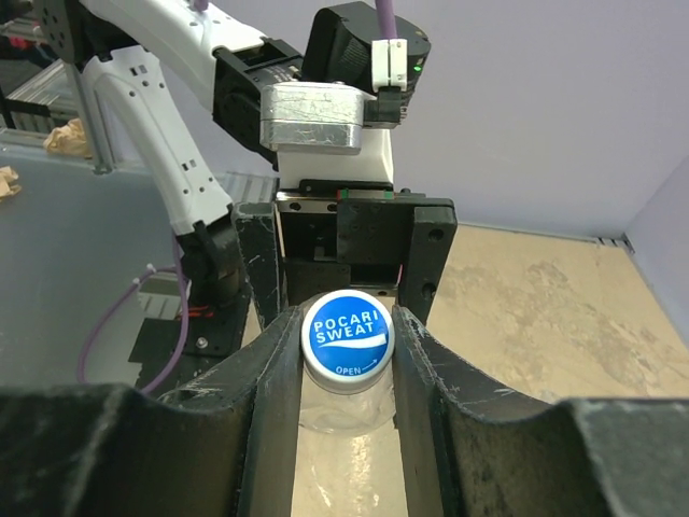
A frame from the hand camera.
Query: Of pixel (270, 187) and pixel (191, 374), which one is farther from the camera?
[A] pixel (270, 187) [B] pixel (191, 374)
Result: A
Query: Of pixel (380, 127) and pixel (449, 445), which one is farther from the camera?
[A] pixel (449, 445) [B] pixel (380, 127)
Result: B
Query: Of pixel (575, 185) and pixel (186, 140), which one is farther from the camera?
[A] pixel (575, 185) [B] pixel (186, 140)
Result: A
